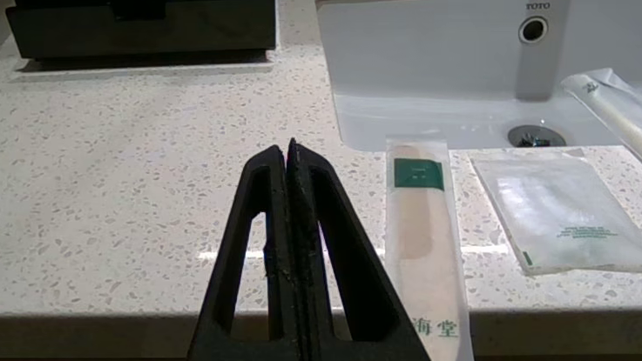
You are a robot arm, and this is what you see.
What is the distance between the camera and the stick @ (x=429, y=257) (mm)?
roughly 308 mm

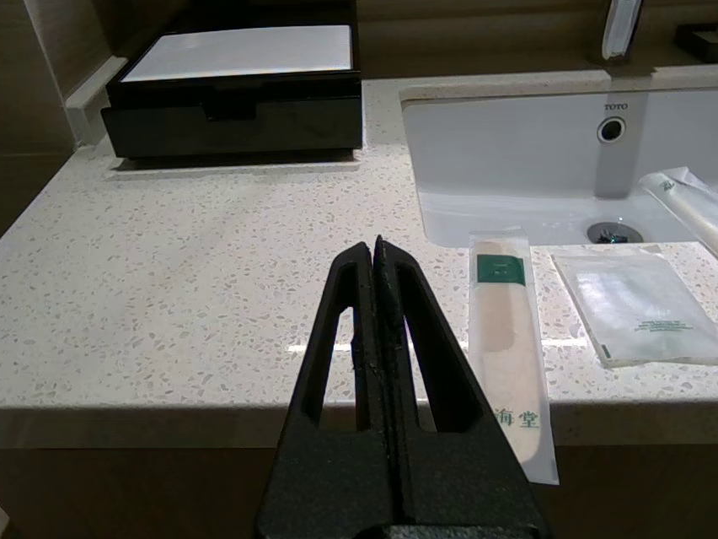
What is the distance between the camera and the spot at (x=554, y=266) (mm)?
roughly 367 mm

